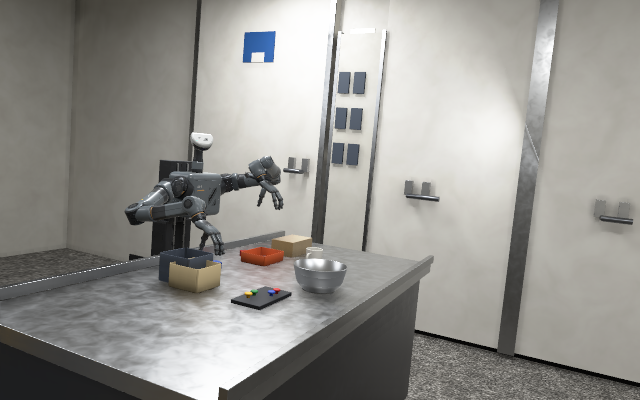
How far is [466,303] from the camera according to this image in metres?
3.749

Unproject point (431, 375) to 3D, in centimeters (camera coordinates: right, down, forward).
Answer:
(75.2, 118.4, 323.9)

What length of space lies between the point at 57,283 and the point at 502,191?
118.34 inches

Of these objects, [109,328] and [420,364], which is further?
[420,364]

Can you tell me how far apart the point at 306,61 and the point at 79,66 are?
10.237 ft

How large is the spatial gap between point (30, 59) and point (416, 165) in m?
4.411

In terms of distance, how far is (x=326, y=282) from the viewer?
72.75 inches

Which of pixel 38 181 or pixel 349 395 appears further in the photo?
pixel 38 181

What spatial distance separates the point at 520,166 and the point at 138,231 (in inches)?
158.89

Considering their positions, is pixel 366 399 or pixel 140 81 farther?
pixel 140 81

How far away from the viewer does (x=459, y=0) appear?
12.036 feet

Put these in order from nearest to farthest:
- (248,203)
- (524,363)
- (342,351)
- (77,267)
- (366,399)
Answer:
(342,351) < (366,399) < (524,363) < (248,203) < (77,267)

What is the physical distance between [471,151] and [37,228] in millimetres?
4906

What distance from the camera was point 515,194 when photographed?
3.556 metres

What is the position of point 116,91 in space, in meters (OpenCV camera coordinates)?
(-2.315, -1.234, 5.462)

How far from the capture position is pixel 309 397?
1500 mm

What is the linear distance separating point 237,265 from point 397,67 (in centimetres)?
240.0

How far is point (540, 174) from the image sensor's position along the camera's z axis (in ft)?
11.402

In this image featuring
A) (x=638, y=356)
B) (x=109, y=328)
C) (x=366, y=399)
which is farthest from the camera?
(x=638, y=356)

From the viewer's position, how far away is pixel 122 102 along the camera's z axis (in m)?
5.428

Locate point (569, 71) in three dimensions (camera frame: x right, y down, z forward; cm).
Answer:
(174.8, -90.0, 336.4)

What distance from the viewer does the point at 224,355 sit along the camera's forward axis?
1.253 m

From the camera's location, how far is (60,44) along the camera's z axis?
5.589 meters
